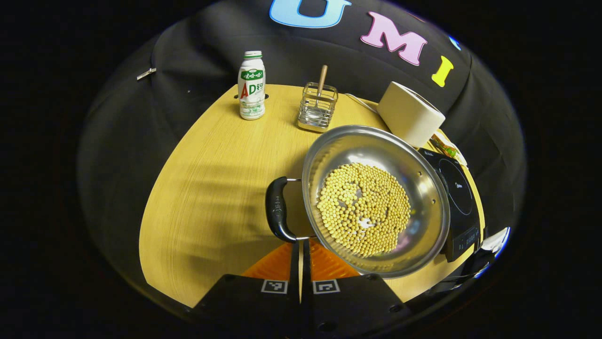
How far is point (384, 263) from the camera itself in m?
0.16

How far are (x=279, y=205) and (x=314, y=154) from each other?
0.10 m

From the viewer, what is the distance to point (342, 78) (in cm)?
56.2

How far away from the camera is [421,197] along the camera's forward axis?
0.24m

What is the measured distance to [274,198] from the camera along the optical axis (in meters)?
0.14

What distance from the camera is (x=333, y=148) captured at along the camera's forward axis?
0.25 meters

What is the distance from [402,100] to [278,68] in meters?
0.51

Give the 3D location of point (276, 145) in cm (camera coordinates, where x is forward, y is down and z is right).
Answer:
(29.6, -6.1, -5.6)

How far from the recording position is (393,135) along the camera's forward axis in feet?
0.85

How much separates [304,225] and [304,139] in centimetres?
20.3

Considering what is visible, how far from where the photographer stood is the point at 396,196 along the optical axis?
0.25 meters

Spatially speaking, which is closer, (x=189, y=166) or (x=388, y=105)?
(x=189, y=166)

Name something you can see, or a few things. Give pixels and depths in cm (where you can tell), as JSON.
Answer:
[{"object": "wire holder", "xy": [317, 106]}, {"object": "induction cooktop", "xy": [458, 189]}, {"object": "wooden table", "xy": [211, 189], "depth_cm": 21.1}, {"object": "bottle", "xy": [251, 87], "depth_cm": 25.6}, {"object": "toaster", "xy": [410, 117], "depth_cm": 32.5}]

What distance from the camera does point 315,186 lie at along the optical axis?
0.23 m

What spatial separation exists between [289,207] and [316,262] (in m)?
0.13

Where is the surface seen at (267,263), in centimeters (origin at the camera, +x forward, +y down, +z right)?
(9.4, 7.9, -2.8)

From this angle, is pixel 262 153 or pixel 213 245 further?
pixel 262 153

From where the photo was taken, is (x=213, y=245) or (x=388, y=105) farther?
(x=388, y=105)
